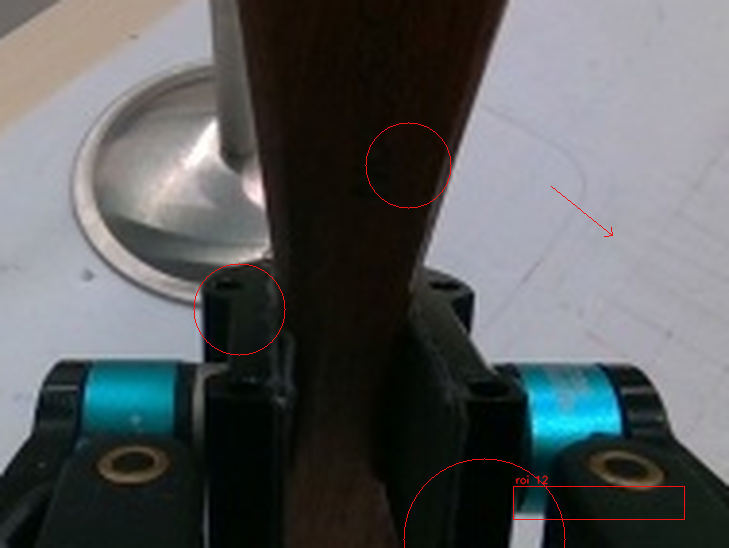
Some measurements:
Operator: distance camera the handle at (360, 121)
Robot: 7.3 cm
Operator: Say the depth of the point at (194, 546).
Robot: 5.9 cm
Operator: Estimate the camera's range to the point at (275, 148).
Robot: 7.6 cm
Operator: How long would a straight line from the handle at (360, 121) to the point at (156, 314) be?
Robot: 26.7 cm
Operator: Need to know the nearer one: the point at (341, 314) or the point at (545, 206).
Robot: the point at (341, 314)
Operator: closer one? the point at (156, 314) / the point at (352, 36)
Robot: the point at (352, 36)
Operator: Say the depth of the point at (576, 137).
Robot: 40.4 cm
